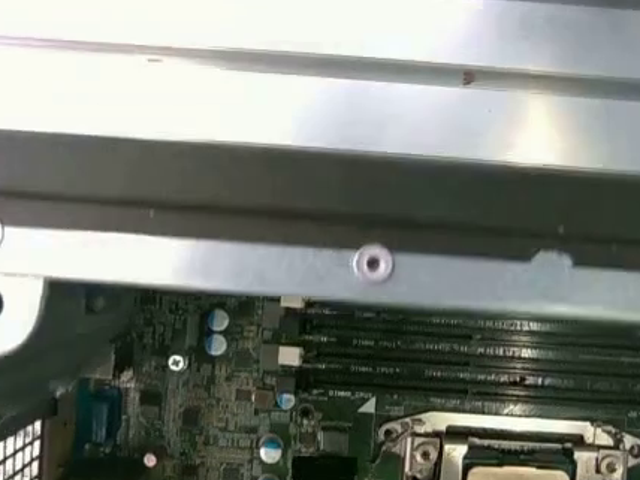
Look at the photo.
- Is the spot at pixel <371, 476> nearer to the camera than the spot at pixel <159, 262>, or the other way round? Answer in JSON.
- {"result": "spot at pixel <159, 262>"}
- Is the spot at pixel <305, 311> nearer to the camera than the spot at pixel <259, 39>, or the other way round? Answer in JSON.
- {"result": "spot at pixel <305, 311>"}
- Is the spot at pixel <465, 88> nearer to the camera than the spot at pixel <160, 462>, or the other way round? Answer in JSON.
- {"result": "spot at pixel <160, 462>"}
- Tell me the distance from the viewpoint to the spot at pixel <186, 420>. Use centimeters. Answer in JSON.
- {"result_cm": 21.8}
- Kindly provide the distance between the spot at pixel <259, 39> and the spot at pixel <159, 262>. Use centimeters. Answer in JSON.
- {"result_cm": 19.9}
